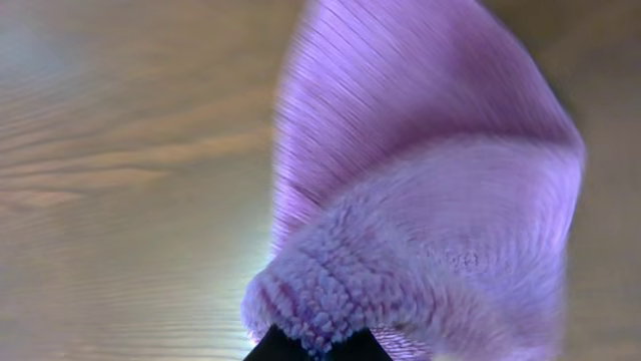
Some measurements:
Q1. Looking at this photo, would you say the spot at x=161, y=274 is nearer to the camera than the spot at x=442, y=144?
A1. Nope.

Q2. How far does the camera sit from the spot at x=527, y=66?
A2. 18.1 centimetres.

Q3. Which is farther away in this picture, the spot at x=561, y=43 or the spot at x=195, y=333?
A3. The spot at x=195, y=333.

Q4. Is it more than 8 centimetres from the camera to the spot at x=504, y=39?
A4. Yep.

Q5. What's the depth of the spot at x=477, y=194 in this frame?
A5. 18.3 centimetres.

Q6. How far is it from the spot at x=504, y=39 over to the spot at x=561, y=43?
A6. 2.9 centimetres.

